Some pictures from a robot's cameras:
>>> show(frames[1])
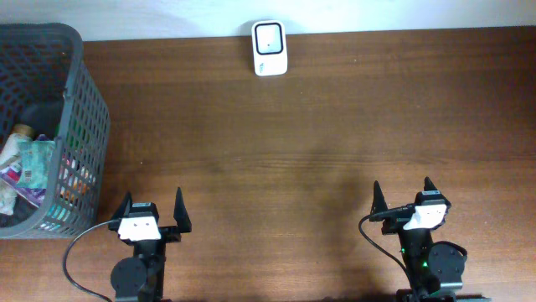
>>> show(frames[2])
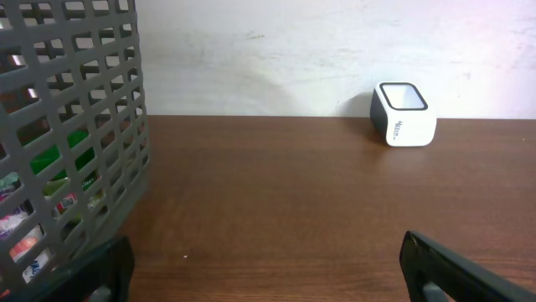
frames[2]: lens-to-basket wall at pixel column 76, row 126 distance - 21.5 cm.
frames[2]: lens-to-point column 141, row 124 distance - 33.2 cm.
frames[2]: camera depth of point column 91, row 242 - 25.6 cm.
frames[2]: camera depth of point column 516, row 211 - 35.3 cm.
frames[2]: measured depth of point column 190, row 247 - 30.3 cm.
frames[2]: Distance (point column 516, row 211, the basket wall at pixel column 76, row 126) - 50.8 cm.
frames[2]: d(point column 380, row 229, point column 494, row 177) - 23.9 cm.
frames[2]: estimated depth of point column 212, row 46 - 55.5 cm.
